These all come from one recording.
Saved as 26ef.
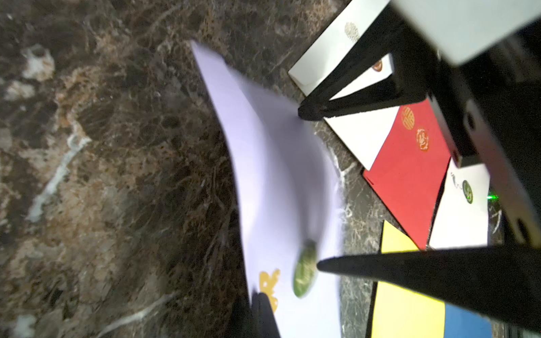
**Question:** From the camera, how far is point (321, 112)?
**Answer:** 153 mm

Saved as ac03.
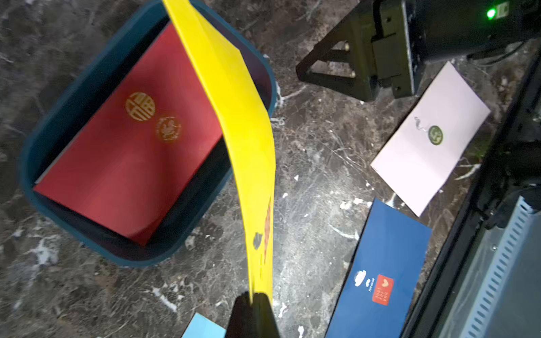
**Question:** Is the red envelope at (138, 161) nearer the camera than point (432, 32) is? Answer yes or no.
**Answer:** no

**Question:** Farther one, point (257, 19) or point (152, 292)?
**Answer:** point (257, 19)

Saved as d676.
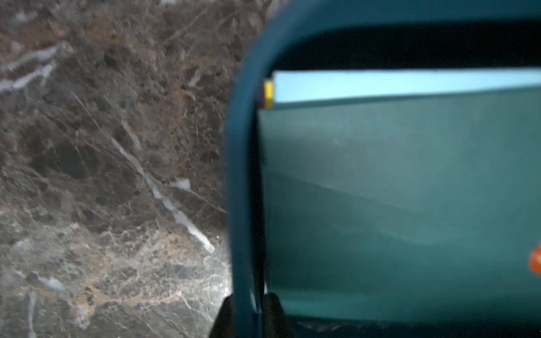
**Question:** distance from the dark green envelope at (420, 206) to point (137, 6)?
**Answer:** 163 mm

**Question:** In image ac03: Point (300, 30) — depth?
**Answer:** 338 mm

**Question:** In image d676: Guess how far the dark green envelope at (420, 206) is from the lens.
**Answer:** 96 mm

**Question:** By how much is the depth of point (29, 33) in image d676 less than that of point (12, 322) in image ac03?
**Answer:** 104 mm

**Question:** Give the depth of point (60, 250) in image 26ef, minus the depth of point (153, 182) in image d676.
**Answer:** -35 mm

